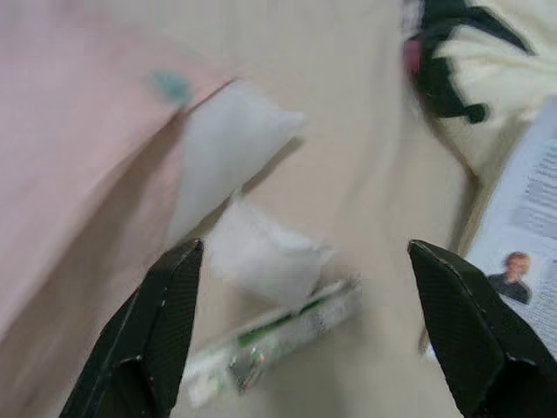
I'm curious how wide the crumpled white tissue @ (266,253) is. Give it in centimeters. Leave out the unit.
6.3
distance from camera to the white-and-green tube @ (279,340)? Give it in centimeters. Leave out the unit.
25.9
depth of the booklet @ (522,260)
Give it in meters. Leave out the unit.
0.250
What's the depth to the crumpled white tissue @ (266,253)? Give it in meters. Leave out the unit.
0.289
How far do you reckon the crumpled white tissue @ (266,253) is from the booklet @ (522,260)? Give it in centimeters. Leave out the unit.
18.8
